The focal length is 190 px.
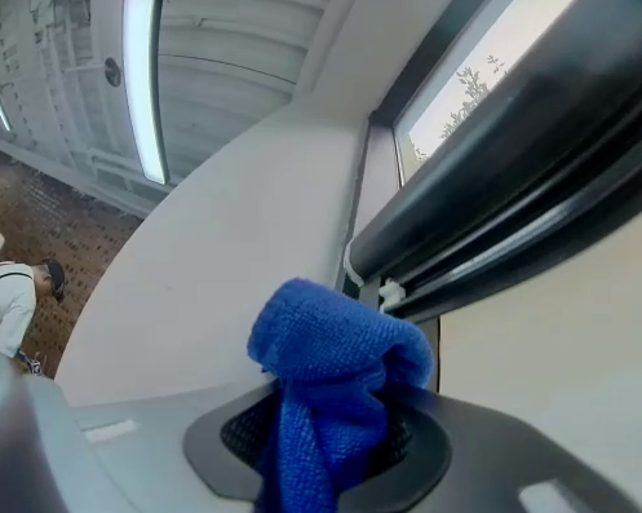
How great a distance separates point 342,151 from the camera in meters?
0.513

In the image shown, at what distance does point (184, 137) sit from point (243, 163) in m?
1.512

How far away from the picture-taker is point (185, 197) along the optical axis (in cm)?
25.6

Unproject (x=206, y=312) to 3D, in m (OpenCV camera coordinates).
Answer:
(-0.129, 0.060, 0.193)

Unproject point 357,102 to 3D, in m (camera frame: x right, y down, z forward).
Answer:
(0.156, -0.679, 0.745)

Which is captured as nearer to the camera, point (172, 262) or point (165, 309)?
point (165, 309)

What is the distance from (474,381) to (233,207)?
0.355m

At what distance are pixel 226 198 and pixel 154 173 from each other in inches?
53.13

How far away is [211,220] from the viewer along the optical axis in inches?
10.01

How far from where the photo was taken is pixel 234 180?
0.309m

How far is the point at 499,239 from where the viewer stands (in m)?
0.104

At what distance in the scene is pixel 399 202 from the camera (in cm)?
15.6

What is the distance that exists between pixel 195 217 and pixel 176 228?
0.031 metres

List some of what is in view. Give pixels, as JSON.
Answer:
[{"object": "person", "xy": [3, 306]}, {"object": "cloth", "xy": [327, 353]}]

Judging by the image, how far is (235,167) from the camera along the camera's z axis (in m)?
0.326

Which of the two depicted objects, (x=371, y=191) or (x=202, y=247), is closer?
(x=202, y=247)

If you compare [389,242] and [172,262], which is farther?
[172,262]

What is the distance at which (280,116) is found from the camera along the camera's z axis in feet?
1.634
